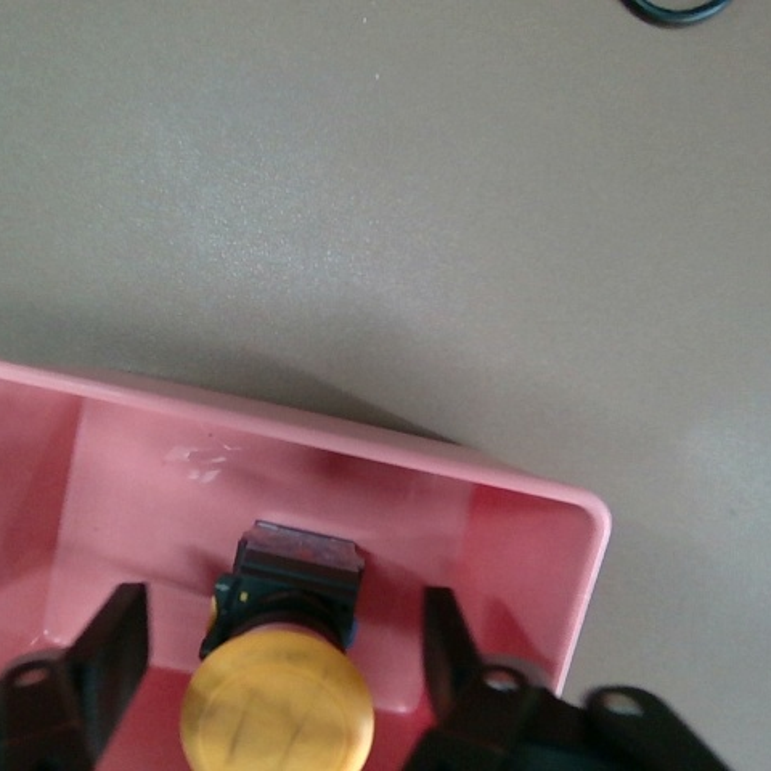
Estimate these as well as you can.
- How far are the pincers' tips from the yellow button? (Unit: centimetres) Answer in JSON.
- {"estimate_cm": 4.4}
